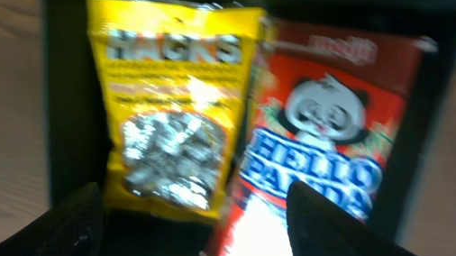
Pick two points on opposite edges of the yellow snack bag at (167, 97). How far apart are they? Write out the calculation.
Physical span ≈ 15.3 cm
Endpoints: (157, 215), (175, 4)
Span in the image = √((175 − 157)² + (215 − 4)²) = 212 px
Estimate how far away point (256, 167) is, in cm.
13.4
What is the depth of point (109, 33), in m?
0.193
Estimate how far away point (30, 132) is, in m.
0.268
